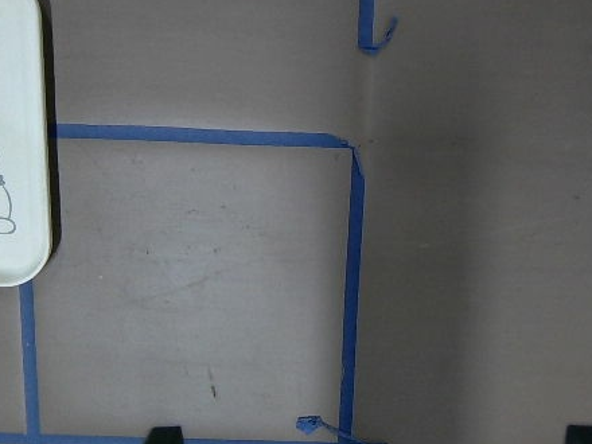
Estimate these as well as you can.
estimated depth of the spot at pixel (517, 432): 19 inches
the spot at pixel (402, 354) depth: 19 inches
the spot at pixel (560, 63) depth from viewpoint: 17 inches
